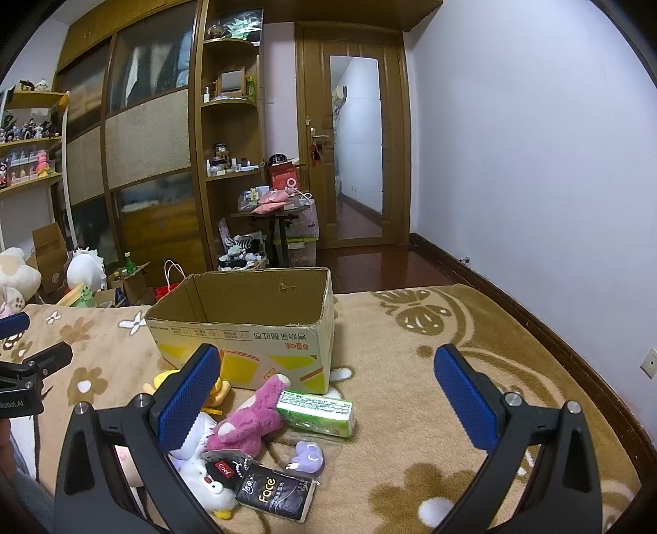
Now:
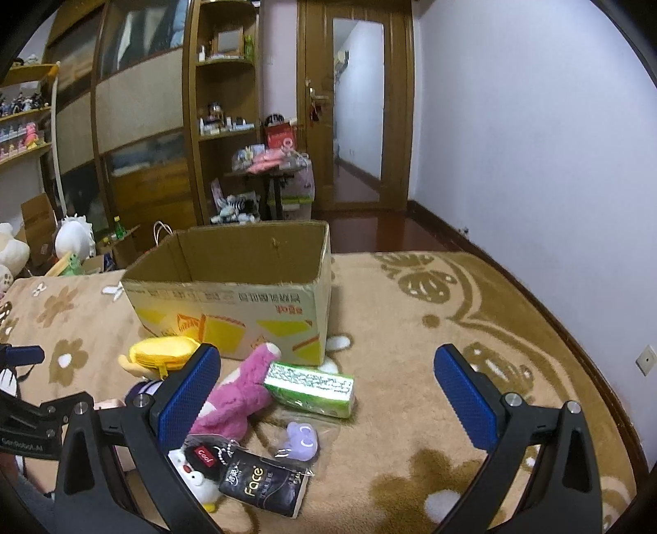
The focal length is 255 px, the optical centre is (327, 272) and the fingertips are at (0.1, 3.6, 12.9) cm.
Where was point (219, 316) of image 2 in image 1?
[235, 351]
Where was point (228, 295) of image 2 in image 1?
[244, 334]
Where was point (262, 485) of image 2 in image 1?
[274, 493]
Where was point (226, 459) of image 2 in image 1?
[243, 473]
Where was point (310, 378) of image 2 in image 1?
[315, 402]
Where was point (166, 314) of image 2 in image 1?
[186, 349]
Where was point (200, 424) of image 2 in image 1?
[221, 441]
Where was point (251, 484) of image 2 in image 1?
[265, 492]
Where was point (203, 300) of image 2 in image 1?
[221, 338]
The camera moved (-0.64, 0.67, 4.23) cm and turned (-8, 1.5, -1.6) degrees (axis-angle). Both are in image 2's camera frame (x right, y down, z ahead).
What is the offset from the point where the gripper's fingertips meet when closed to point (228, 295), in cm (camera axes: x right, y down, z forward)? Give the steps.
Match in image 1: (244, 334)
Lens distortion: small
With the camera's turn undone = (244, 334) rotated by (8, -1.5, 1.6) degrees = (237, 295)
Parallax in x = 237 - 228 = 9 px, too small to triangulate
Estimated depth ~ 21.8 cm
Right of the camera ~ -9.1 cm
Down from the camera ~ 2.0 cm
Offset = (right, down, depth) - fingertips = (-9.1, 2.0, 21.8) - (0.1, 3.6, 12.9) = (-9.2, -1.6, 8.9) cm
Between the fingers? no
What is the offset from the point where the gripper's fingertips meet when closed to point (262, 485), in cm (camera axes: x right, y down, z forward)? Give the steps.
Match in image 1: (274, 493)
Lens distortion: too large to triangulate
Estimated depth ~ 13.8 cm
Right of the camera ~ -5.0 cm
Down from the camera ~ 16.2 cm
Offset = (right, down, depth) - fingertips = (-5.0, 16.2, 13.8) - (0.1, 3.6, 12.9) = (-5.1, 12.6, 0.9) cm
Between the fingers? no
